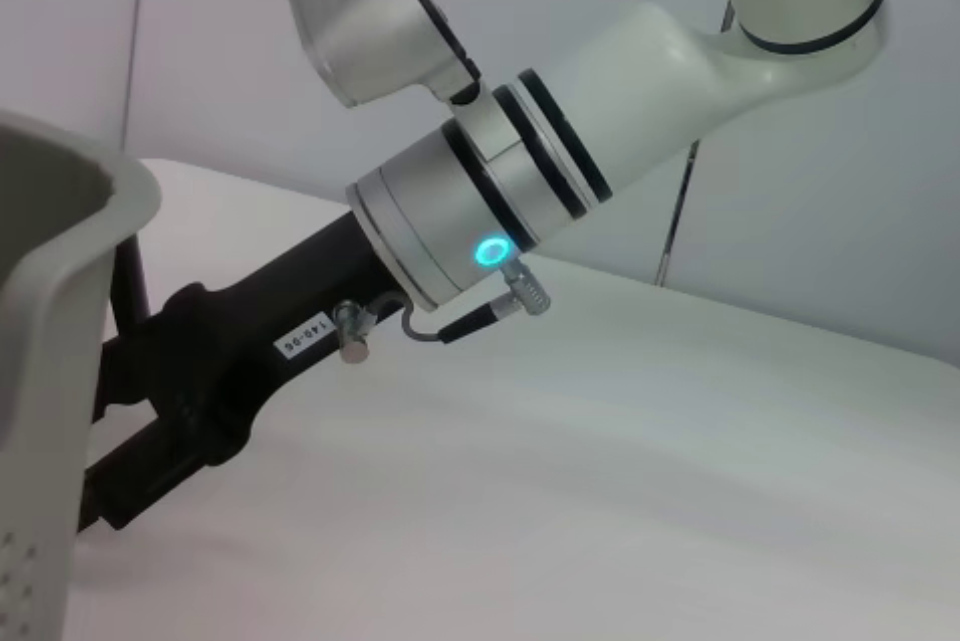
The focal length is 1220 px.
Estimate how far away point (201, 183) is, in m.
0.80
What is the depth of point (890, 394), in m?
0.74
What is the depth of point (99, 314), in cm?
25.8
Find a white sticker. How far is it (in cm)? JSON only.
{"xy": [318, 326], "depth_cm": 43.8}
